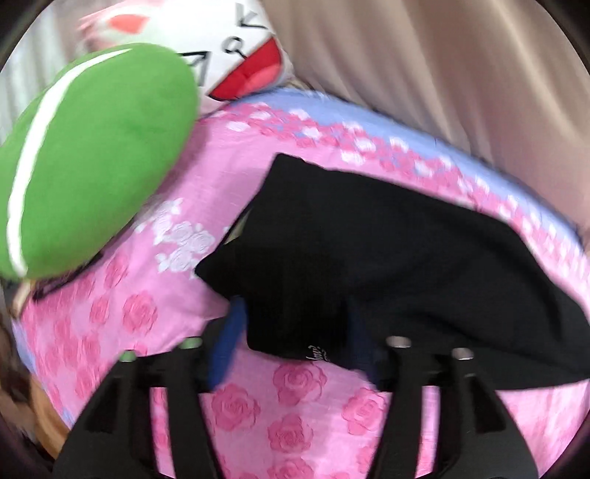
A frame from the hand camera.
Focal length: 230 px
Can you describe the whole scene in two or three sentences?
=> A black garment lies loosely folded on a pink, flower-patterned sheet, with a rounded green cushion and a white cushion with a printed design behind it on the left. Beige fabric hangs or stands at the upper right. Dark gripper parts with blue pieces reach in from the bottom of the view.
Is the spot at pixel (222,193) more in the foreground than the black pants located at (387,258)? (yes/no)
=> no
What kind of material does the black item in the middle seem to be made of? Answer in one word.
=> Fabric
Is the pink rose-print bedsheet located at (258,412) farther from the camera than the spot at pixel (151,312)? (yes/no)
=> no
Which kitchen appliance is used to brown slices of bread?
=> A toaster
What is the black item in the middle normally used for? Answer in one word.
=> Wearing
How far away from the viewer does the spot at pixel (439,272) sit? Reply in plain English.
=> The spot at pixel (439,272) sits about 19.0 centimeters away.
